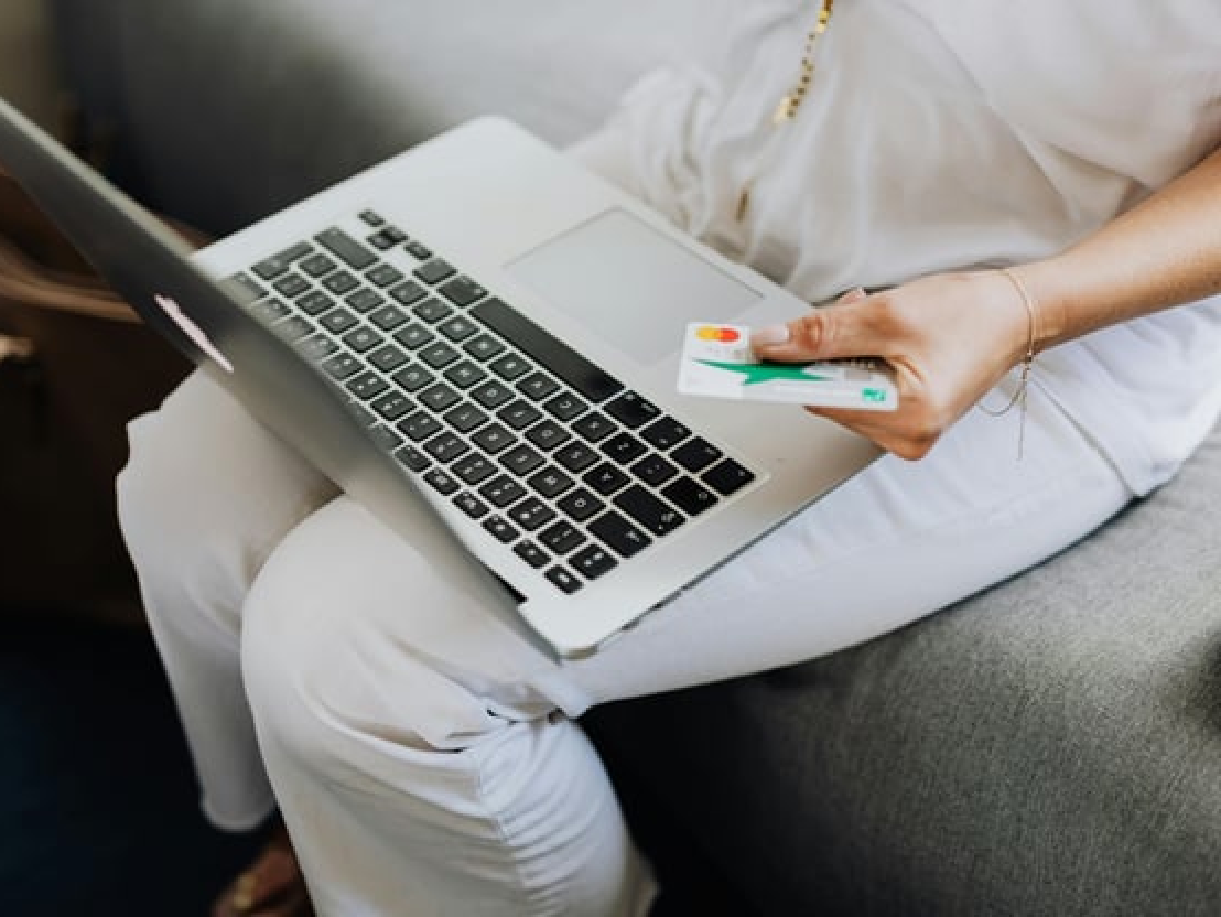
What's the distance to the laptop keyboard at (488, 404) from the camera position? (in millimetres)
1021 millimetres
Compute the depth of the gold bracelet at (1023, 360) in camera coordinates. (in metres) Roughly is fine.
1.00 metres
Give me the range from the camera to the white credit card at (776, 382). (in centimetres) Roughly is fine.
95 centimetres
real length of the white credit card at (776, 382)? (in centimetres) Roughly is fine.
9 centimetres
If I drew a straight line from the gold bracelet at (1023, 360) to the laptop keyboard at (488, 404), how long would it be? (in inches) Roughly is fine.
9 inches
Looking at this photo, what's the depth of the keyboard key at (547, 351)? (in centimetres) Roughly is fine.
104 centimetres
